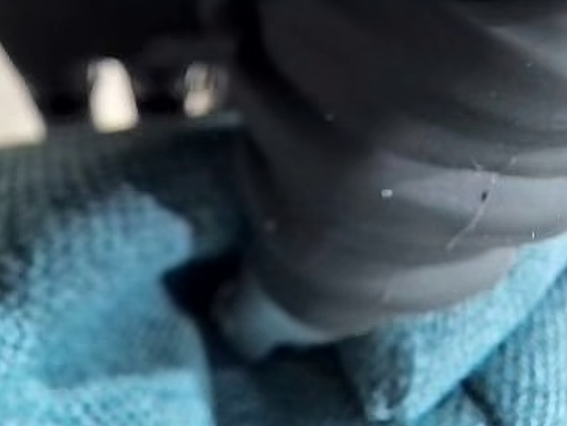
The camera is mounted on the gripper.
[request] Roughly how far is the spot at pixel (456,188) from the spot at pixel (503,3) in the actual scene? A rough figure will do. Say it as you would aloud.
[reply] two centimetres
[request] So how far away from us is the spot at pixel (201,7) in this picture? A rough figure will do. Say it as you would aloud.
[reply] eight centimetres
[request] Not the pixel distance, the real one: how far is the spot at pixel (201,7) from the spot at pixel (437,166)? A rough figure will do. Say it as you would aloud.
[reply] four centimetres
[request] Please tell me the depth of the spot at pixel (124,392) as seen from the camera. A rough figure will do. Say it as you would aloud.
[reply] seven centimetres
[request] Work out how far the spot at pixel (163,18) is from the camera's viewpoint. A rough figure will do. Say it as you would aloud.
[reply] nine centimetres
